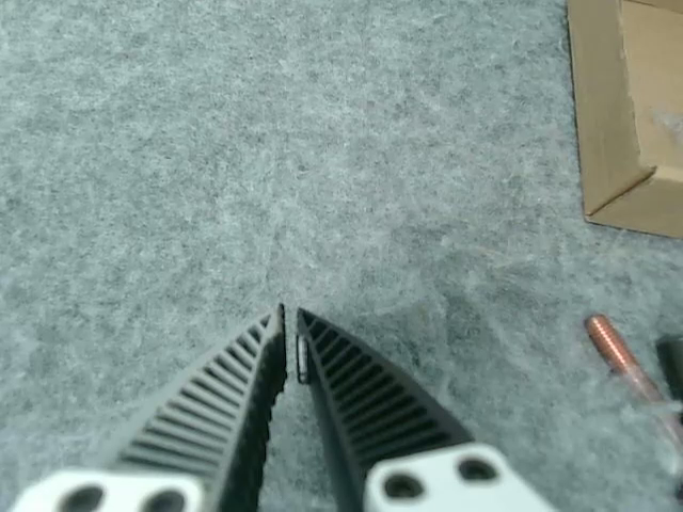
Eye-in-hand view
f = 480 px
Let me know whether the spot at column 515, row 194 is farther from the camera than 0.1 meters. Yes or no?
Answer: yes
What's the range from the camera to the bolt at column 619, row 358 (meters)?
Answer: Estimated at 0.170 meters.
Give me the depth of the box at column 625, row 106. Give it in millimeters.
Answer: 186 millimeters, roughly.
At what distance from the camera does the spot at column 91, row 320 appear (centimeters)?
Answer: About 16.2 centimeters from the camera.
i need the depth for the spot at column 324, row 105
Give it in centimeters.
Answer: Around 20.4 centimeters.
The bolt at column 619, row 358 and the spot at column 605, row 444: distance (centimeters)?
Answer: About 3.0 centimeters.
